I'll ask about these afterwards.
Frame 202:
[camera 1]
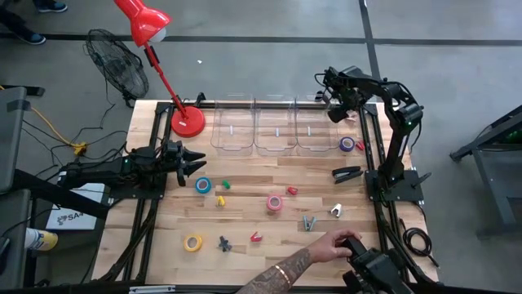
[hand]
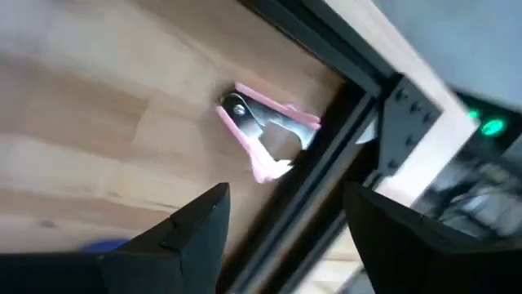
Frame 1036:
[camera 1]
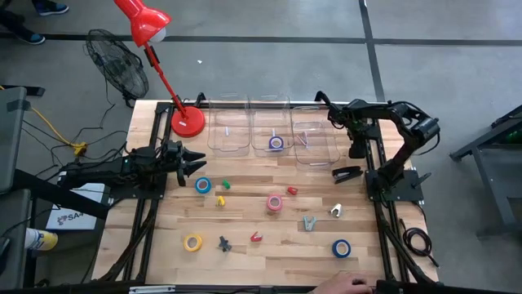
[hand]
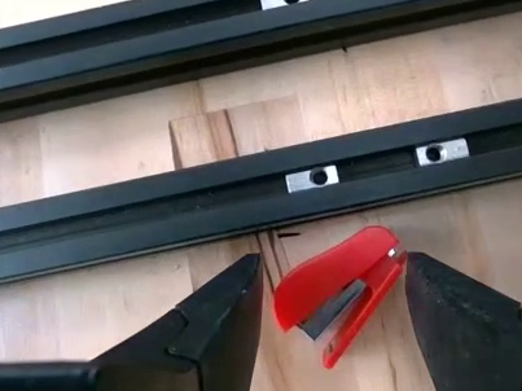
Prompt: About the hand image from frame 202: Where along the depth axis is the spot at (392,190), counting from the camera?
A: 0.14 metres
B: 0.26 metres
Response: B

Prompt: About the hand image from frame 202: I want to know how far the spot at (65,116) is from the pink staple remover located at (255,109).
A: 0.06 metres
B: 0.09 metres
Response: B

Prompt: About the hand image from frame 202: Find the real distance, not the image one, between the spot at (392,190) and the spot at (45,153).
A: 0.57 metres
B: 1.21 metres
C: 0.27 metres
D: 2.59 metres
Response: C

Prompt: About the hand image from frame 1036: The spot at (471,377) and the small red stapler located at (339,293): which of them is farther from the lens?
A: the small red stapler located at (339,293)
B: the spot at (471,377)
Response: A

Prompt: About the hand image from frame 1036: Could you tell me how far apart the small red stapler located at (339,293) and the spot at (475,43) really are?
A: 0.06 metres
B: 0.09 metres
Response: B

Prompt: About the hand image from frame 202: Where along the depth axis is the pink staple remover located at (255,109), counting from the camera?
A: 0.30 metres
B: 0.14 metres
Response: B

